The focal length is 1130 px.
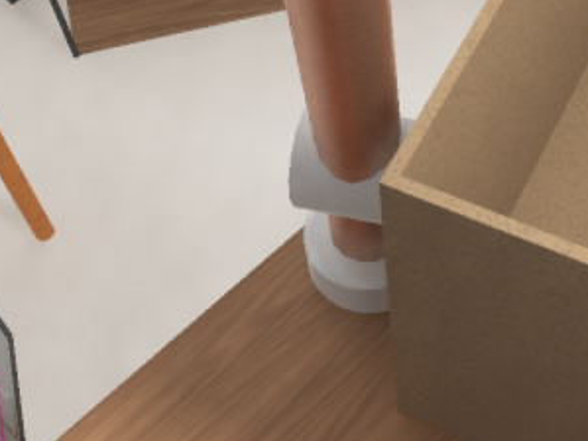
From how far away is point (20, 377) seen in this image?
1.52m

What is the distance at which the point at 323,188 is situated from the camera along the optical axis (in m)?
0.56

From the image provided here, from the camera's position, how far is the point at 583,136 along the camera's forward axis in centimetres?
68.3

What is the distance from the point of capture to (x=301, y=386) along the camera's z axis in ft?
2.03
